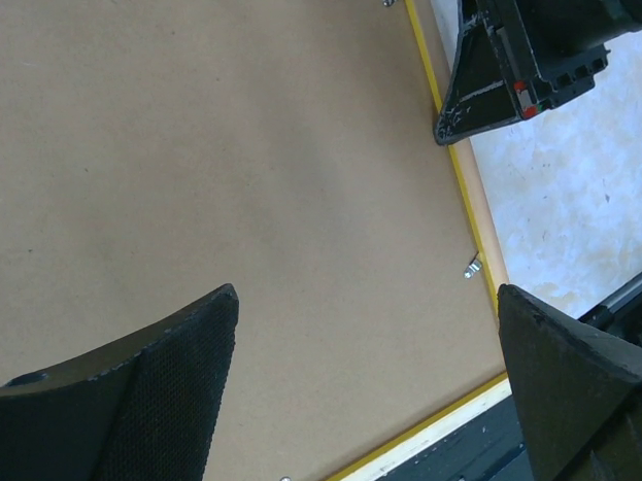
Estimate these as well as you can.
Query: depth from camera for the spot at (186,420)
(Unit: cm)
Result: 11.0
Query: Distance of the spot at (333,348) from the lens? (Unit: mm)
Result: 311
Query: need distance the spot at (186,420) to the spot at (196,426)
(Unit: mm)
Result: 8
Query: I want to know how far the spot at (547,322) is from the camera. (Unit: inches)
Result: 4.1
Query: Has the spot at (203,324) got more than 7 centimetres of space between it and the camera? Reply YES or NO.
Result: YES
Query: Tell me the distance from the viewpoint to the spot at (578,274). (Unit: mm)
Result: 372
